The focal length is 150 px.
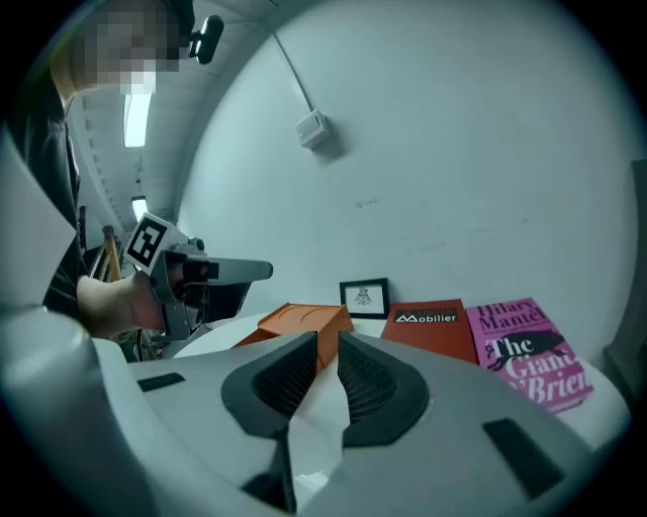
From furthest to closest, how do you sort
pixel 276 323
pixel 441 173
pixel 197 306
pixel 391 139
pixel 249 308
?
pixel 249 308 > pixel 276 323 > pixel 391 139 > pixel 441 173 > pixel 197 306

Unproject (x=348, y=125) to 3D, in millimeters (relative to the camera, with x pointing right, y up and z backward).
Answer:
(69, 363, -339)

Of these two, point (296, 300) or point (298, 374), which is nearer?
point (298, 374)

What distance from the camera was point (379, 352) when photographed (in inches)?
2.91

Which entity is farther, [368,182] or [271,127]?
[271,127]

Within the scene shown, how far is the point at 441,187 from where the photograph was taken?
0.271m

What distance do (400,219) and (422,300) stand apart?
8.62 inches

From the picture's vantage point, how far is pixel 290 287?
0.648m

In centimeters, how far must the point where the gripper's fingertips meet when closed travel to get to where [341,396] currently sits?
21.4

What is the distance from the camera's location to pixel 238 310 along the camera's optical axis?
0.681 ft

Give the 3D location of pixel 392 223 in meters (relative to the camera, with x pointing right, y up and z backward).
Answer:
(0.174, 0.086, -0.357)

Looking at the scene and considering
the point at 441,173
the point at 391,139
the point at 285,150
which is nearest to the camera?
the point at 441,173

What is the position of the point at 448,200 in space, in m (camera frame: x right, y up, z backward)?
(0.277, 0.127, -0.270)

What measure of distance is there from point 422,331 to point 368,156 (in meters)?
0.421

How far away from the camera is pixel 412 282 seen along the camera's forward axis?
36.2 centimetres

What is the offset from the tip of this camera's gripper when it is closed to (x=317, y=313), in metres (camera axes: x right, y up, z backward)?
(-0.007, -0.100, -0.299)

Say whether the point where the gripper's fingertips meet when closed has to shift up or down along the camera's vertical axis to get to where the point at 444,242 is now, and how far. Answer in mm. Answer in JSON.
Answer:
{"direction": "up", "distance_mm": 88}

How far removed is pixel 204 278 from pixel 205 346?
0.607 meters

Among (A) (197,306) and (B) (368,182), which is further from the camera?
(B) (368,182)

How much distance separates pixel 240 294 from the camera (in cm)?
20.5

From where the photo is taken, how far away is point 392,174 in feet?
1.057

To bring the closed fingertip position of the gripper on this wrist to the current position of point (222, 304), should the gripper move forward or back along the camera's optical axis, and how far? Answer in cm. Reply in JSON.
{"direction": "forward", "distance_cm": 9.0}

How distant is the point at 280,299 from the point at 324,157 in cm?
63.1

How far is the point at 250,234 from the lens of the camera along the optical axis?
72.9 cm

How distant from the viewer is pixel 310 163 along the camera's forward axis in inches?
17.14

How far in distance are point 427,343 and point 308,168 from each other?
21.40 inches

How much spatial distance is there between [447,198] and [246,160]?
31.35 inches
